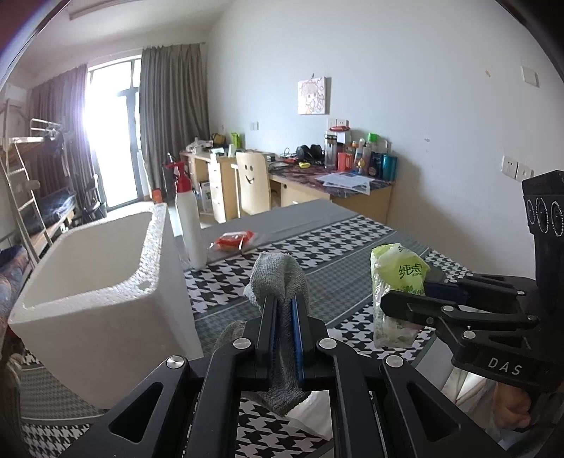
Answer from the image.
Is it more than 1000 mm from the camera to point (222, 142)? yes
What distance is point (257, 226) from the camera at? 543 mm
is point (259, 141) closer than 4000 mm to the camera yes
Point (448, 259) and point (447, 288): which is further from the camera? point (448, 259)
